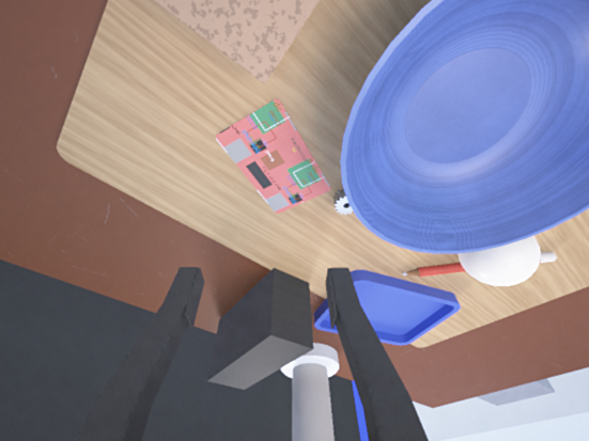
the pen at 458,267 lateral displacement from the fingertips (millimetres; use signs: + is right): +187
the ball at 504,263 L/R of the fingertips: right
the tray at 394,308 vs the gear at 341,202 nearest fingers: gear
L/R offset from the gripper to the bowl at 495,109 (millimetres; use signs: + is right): +149
